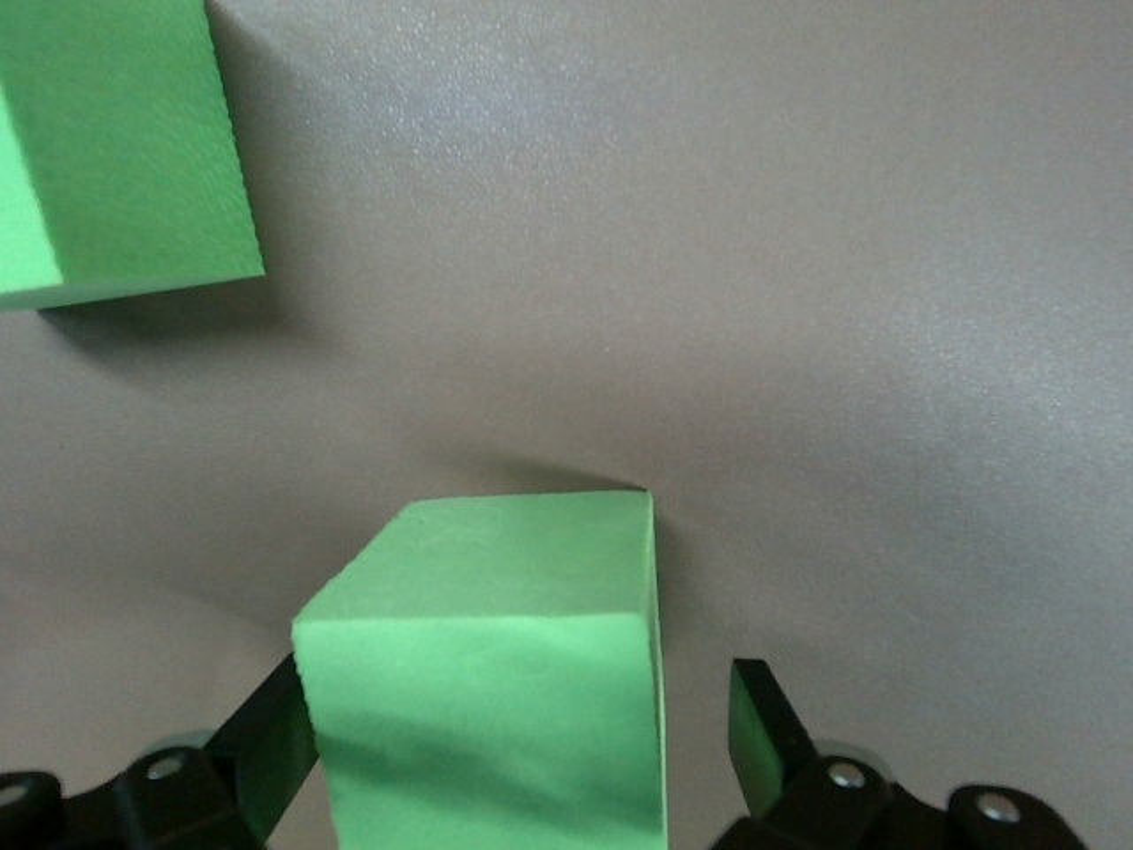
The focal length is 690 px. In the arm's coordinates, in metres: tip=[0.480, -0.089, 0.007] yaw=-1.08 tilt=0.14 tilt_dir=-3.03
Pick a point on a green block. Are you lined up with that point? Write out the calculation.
Green block: at (487, 682)
Spot straight below the gripper: (528, 692)
Offset right in the picture ≈ -0.001 m
Offset up in the picture ≈ 0.032 m
Picture right, in the arm's axes = (cos(yaw), sin(yaw)) = (cos(-1.08), sin(-1.08)) = (0.471, -0.882)
Picture up, in the arm's axes = (-sin(yaw), cos(yaw)) = (0.882, 0.471)
Move = offset right × picture right + offset up × picture up = -0.001 × (0.471, -0.882) + 0.032 × (0.882, 0.471) = (0.028, 0.016) m
New position = tip + move = (0.480, -0.089) + (0.028, 0.016) = (0.508, -0.073) m
Distance to move = √(0.028² + 0.016²) = 0.032 m
Lined up (within 0.02 m)? 0.032 ≥ 0.02, so no
